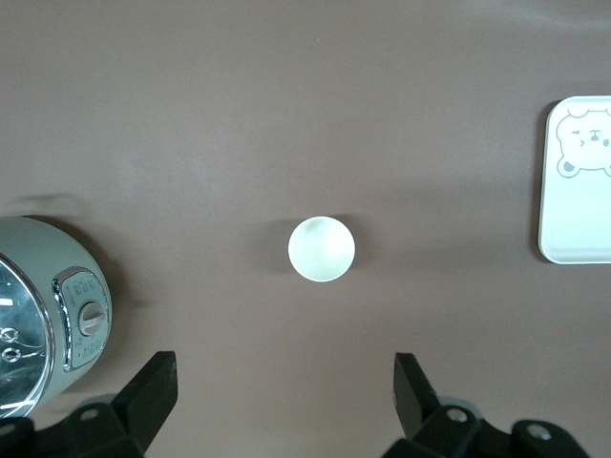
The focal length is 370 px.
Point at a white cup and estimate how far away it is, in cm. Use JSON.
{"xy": [321, 243], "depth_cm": 43.3}
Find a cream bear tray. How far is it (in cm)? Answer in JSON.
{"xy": [576, 193], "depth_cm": 49.8}
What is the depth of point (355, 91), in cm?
48.6
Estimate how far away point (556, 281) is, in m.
0.518
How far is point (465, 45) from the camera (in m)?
0.477
